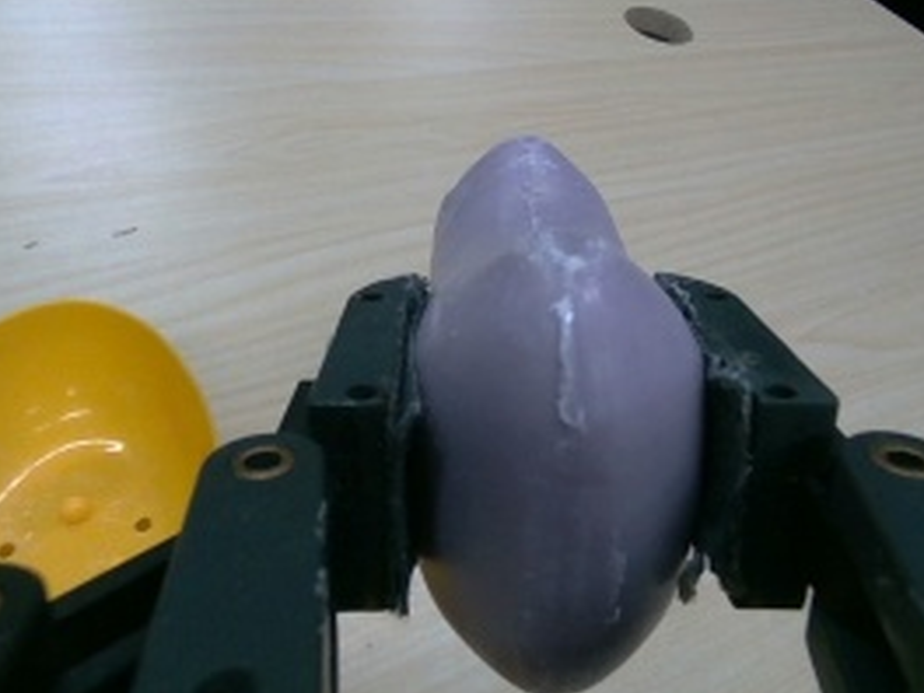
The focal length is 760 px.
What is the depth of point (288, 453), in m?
0.070
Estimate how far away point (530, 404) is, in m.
0.073
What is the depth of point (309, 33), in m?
0.423
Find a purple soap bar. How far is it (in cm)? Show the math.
Position in the image: (554, 348)
Endpoints: (428, 418), (698, 418)
Span in pixels = 698 - 428 = 270 px
Actual span ~ 2.8 cm
Depth = focal length * actual span / span in pixels = 760 * 2.8 / 270 = 7.9 cm
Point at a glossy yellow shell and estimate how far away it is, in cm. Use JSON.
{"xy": [40, 449], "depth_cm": 21.1}
